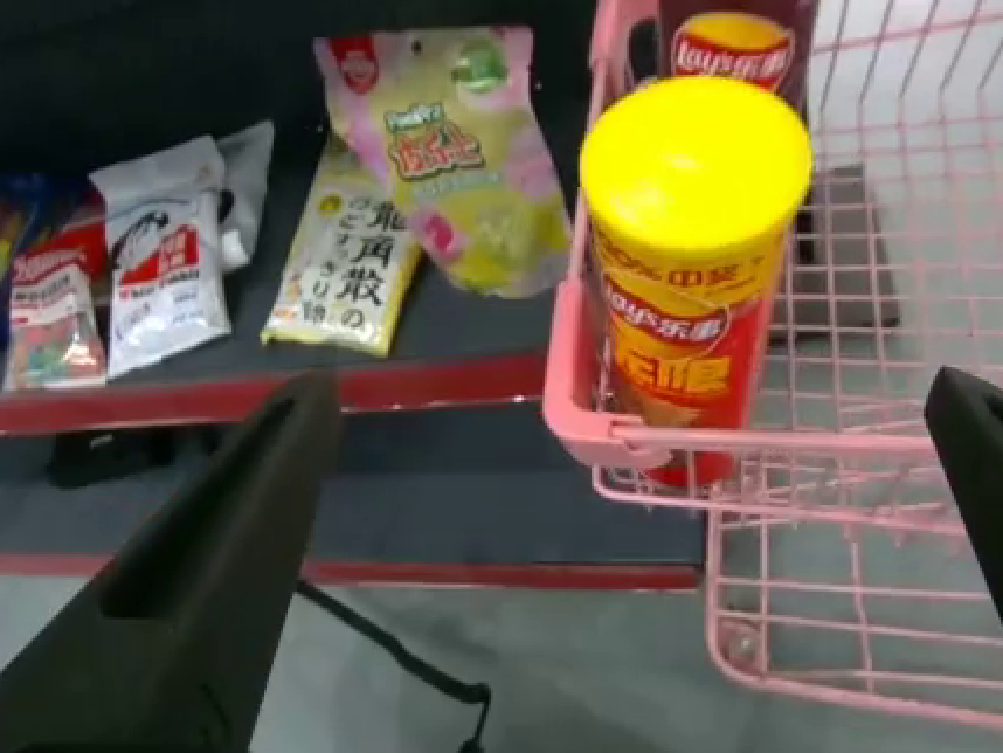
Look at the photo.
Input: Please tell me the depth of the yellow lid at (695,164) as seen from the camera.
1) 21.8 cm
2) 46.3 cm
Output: 1
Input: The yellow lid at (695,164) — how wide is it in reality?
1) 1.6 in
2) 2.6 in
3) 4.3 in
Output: 2
